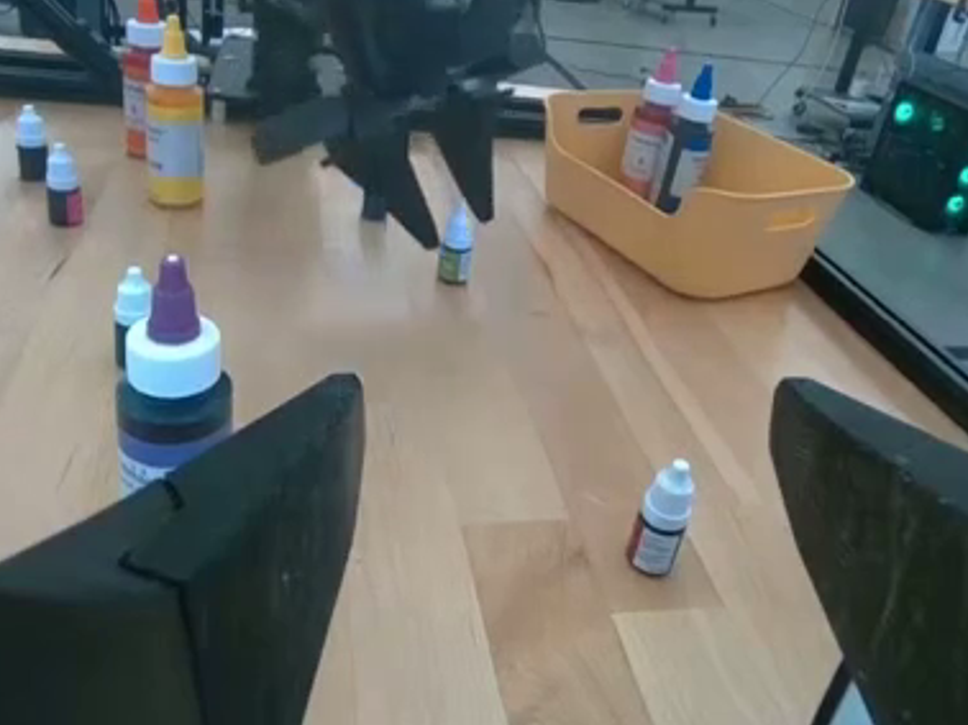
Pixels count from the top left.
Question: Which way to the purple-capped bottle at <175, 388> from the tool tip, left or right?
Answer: Left

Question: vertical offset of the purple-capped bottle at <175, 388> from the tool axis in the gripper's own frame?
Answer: Down 5.7 cm

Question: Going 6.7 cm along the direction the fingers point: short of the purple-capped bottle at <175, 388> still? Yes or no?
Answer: Yes

